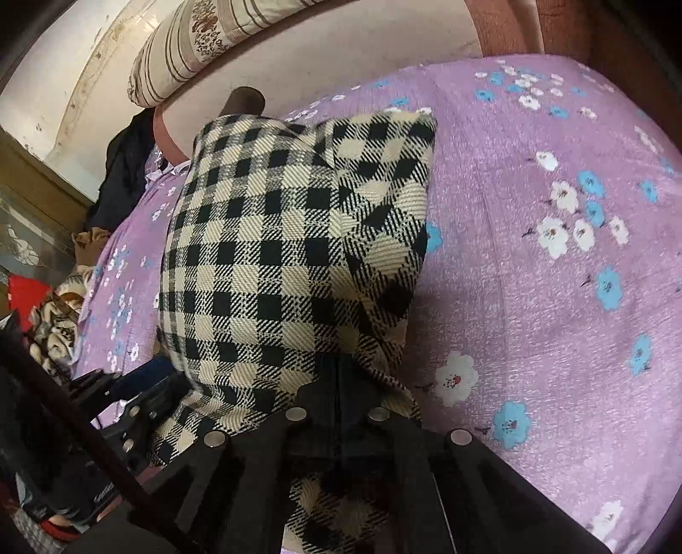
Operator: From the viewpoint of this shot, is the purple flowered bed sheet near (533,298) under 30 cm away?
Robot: Yes
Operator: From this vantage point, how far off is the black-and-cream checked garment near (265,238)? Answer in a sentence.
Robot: The camera sees the black-and-cream checked garment near (265,238) at a depth of 10.7 cm.
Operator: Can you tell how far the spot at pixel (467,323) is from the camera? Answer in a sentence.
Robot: Looking through the camera, the spot at pixel (467,323) is about 12.2 cm away.
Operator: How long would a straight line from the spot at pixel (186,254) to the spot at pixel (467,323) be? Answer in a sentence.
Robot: The Euclidean distance from the spot at pixel (186,254) to the spot at pixel (467,323) measures 14.9 cm.
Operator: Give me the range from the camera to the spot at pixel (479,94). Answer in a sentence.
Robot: Relative to the camera, the spot at pixel (479,94) sits at a depth of 18.0 cm.
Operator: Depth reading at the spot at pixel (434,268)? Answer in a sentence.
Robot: In this image, the depth of the spot at pixel (434,268) is roughly 14.1 cm.
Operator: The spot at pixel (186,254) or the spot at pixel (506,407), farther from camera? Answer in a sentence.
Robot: Of the two, the spot at pixel (186,254) and the spot at pixel (506,407), the farther is the spot at pixel (186,254).
